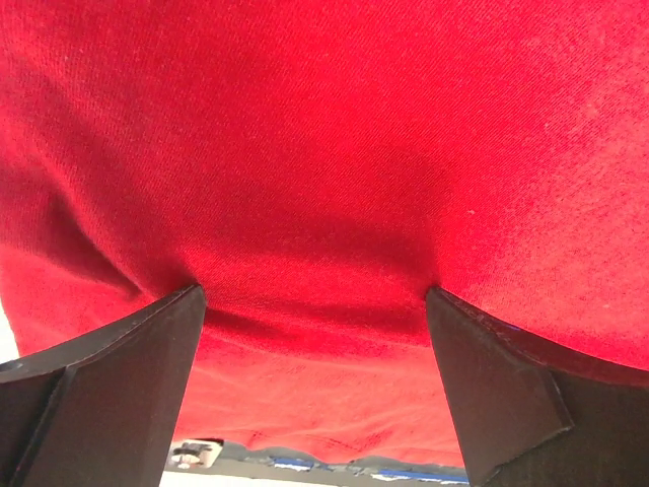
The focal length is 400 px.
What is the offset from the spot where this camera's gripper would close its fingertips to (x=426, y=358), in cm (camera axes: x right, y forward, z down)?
(5.2, 3.4, 3.4)

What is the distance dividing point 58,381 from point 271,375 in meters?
0.134

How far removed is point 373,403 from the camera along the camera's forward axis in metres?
0.224

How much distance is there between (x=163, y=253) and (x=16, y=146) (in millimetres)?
49

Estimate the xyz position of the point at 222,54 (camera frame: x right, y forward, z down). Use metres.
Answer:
(-0.020, 0.086, -0.042)

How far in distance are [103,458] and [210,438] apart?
8.33 inches

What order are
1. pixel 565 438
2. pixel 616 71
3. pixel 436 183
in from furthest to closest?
pixel 436 183 → pixel 616 71 → pixel 565 438

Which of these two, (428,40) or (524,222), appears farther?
(524,222)

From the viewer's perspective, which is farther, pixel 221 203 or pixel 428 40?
pixel 221 203

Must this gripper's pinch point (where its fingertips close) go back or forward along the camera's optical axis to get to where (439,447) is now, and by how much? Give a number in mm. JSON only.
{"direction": "forward", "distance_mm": 140}

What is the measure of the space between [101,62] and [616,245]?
0.158 meters

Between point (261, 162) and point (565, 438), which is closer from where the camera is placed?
point (565, 438)

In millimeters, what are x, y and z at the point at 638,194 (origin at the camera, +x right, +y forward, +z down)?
(94, 115, -15)

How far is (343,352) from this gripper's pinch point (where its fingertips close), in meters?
0.039

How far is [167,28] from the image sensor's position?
3.22 inches

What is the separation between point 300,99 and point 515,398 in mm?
82

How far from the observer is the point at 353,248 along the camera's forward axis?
131 mm

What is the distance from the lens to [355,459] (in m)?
0.293

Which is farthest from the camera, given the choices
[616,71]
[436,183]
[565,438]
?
[436,183]

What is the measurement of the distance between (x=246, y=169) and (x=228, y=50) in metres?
0.032

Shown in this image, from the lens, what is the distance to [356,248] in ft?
0.429

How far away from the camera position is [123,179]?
11.0 cm

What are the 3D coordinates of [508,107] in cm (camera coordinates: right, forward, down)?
(4.6, 9.5, -3.4)

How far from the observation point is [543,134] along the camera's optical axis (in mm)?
100

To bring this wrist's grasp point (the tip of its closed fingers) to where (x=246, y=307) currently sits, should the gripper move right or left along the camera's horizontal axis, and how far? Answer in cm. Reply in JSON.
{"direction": "left", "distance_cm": 2.4}

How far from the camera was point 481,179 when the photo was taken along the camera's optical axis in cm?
11.1

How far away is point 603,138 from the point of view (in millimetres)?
101
